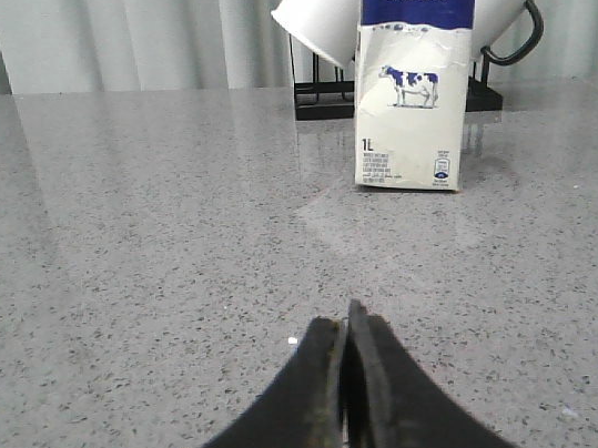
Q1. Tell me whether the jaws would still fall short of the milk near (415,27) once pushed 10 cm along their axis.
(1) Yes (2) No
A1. 1

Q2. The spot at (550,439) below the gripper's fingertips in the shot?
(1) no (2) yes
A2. 2

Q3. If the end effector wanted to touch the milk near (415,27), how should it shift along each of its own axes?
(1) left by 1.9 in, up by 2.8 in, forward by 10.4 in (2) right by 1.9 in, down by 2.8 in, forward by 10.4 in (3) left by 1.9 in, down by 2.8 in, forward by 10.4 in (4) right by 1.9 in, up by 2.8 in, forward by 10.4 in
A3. 4

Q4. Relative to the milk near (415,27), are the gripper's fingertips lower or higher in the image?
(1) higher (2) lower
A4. 2

